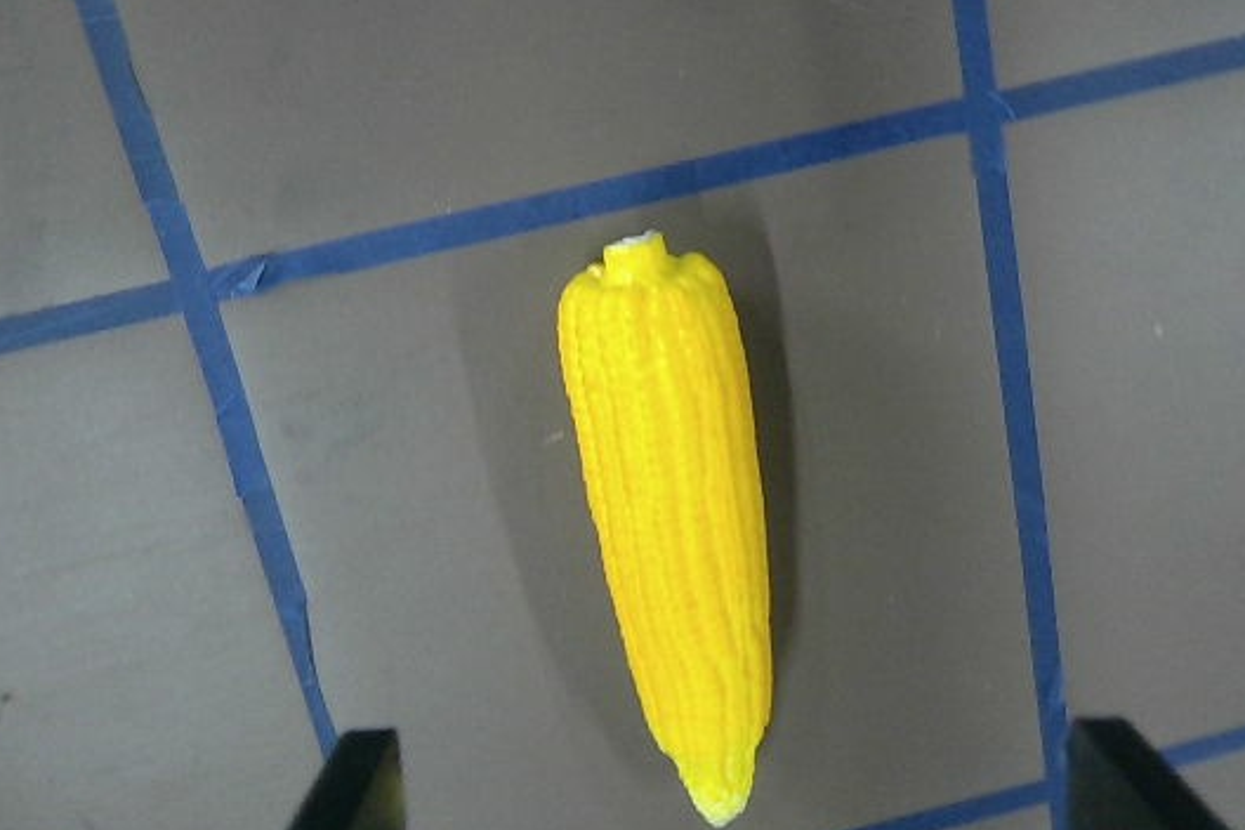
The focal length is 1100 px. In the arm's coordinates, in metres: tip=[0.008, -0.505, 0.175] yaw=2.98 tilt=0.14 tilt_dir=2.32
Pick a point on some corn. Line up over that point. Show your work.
Corn: at (666, 536)
Spot straight below the gripper: (638, 474)
Offset right in the image ≈ 0.007 m
Offset up in the image ≈ -0.019 m
Image right, in the arm's axes = (cos(yaw), sin(yaw)) = (cos(2.98), sin(2.98)) = (-0.987, 0.161)
Image up, in the arm's axes = (-sin(yaw), cos(yaw)) = (-0.161, -0.987)
Move = offset right * image right + offset up * image up = 0.007 * (-0.987, 0.161) + (-0.019) * (-0.161, -0.987) = (-0.004, 0.020) m
Target = tip + move = (0.008, -0.505) + (-0.004, 0.020) = (0.004, -0.485) m
Length of the move = sqrt((-0.004)^2 + 0.020^2) = 0.02040 m
Already lined up (within 0.02 m)? 0.02040 >= 0.02, so no
